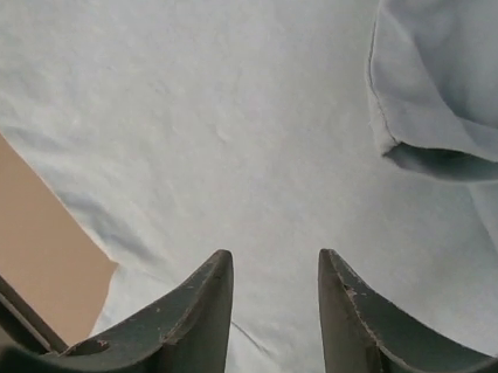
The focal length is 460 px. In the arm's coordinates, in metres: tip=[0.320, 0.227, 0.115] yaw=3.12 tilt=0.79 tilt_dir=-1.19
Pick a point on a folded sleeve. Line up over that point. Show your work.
Folded sleeve: at (474, 135)
Spot straight below the gripper: (347, 207)
Gap right in the image ≈ 0.059 m
Gap up in the image ≈ 0.038 m
Image right, in the arm's axes = (cos(yaw), sin(yaw)) = (cos(3.12), sin(3.12)) = (-1.000, 0.022)
Image up, in the arm's axes = (-sin(yaw), cos(yaw)) = (-0.022, -1.000)
Move = gap right × image right + gap up × image up = 0.059 × (-1.000, 0.022) + 0.038 × (-0.022, -1.000) = (-0.060, -0.037) m
New position = tip + move = (0.320, 0.227) + (-0.060, -0.037) = (0.260, 0.190) m
Distance to move = √((-0.060)² + (-0.037)²) = 0.070 m
Lined up before moving (within 0.02 m)? 0.070 ≥ 0.02, so no
